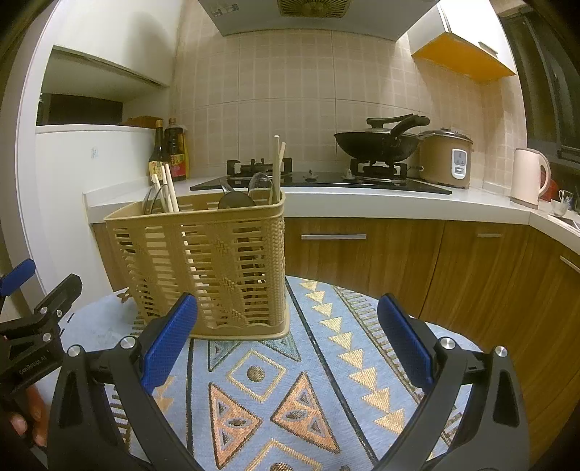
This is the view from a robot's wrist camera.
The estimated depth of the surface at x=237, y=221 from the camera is 16.9 centimetres.
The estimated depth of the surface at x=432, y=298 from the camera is 54.4 centimetres.
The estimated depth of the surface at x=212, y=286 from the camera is 19.3 centimetres.
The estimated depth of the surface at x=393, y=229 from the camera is 46.5 centimetres.
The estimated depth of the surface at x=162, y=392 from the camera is 14.5 centimetres.
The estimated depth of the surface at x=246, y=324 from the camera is 21.3 centimetres.
